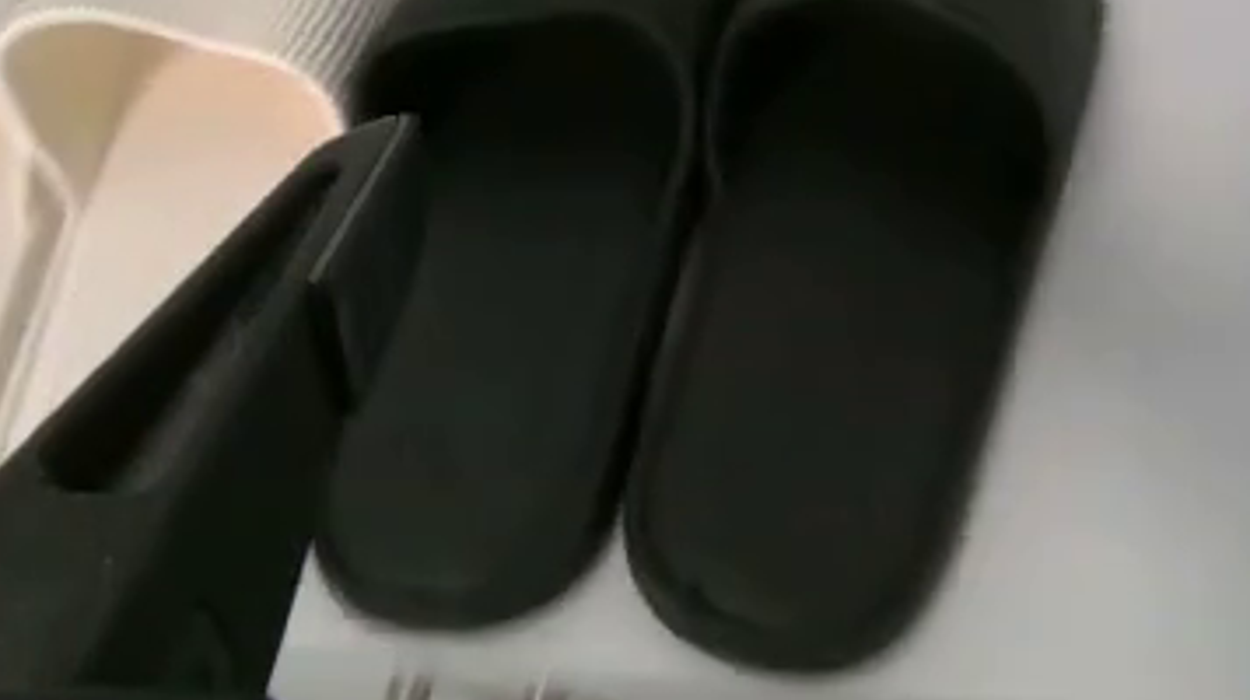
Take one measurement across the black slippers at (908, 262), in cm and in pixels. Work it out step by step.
Physical span ≈ 8.8 cm
Endpoints: (702, 201), (1024, 297)
Span in pixels = √((1024 − 702)² + (297 − 201)²) = 336 px
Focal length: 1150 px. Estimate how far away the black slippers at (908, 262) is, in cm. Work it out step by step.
Distance from the camera = focal length × physical span / span in pixels = 1150 × 8.8 / 336 = 30.1 cm
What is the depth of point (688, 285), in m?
0.301
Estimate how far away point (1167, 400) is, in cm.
29.6
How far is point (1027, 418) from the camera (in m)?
0.297
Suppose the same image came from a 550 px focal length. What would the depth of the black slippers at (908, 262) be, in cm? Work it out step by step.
Distance from the camera = focal length × physical span / span in pixels = 550 × 8.8 / 336 = 14.4 cm
